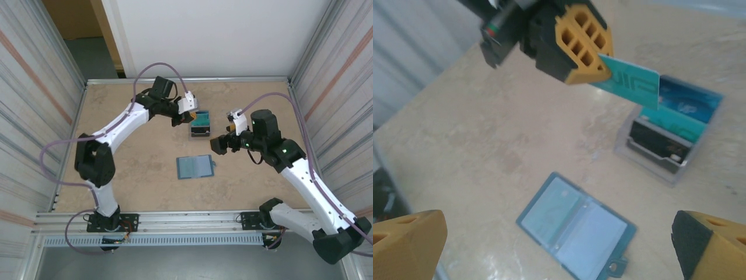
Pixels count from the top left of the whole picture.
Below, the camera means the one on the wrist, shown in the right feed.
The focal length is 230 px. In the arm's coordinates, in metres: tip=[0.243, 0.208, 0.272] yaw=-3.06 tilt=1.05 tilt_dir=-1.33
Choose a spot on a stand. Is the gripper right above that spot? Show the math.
Stand: at (664, 153)
Going straight down, the gripper lands at: (611, 262)
Gap right in the image ≈ 0.091 m
Gap up in the image ≈ 0.137 m
Image right, in the arm's axes = (cos(yaw), sin(yaw)) = (cos(-3.06), sin(-3.06)) = (-0.997, -0.082)
Image up, in the arm's axes = (-sin(yaw), cos(yaw)) = (0.082, -0.997)
Move = gap right · image right + gap up · image up = 0.091 · (-0.997, -0.082) + 0.137 · (0.082, -0.997) = (-0.079, -0.144) m
Goal = tip + move = (0.243, 0.208) + (-0.079, -0.144) = (0.164, 0.064) m
Length of the move = √((-0.079)² + (-0.144)²) = 0.164 m
Lined up (within 0.02 m)? 0.164 ≥ 0.02, so no
